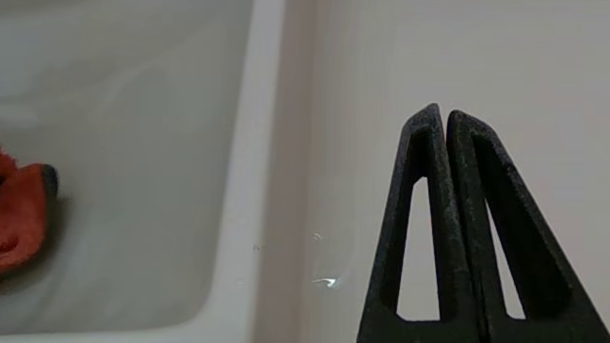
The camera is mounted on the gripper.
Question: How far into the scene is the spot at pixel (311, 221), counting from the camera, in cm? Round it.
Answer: Approximately 28 cm.

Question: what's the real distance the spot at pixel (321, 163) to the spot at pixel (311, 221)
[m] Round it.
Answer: Approximately 0.03 m.

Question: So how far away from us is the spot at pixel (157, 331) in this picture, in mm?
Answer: Approximately 201 mm.

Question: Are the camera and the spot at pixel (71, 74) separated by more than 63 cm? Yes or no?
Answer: No.

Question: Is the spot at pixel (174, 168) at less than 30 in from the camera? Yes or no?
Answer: Yes.

